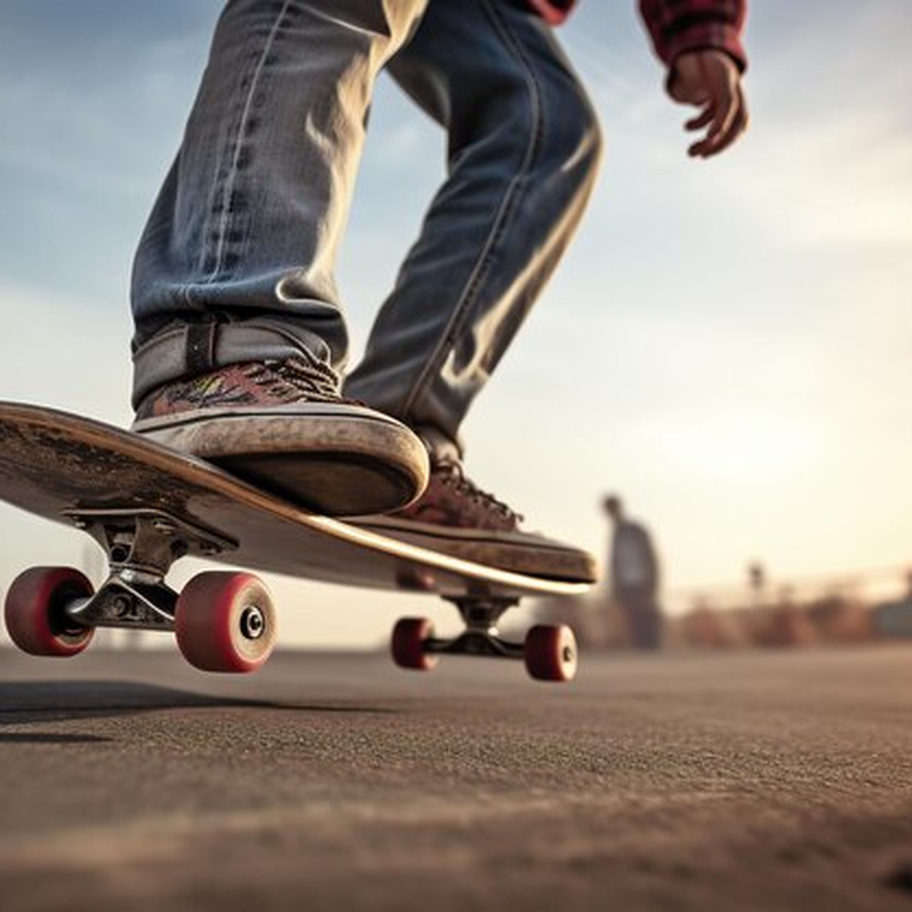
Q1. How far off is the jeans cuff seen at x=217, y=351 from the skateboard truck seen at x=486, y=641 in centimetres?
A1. 59.5 centimetres

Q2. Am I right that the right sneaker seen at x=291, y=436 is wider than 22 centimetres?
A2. no

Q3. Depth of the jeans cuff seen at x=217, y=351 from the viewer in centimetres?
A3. 100.1 centimetres

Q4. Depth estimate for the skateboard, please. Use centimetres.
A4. 106.5 centimetres

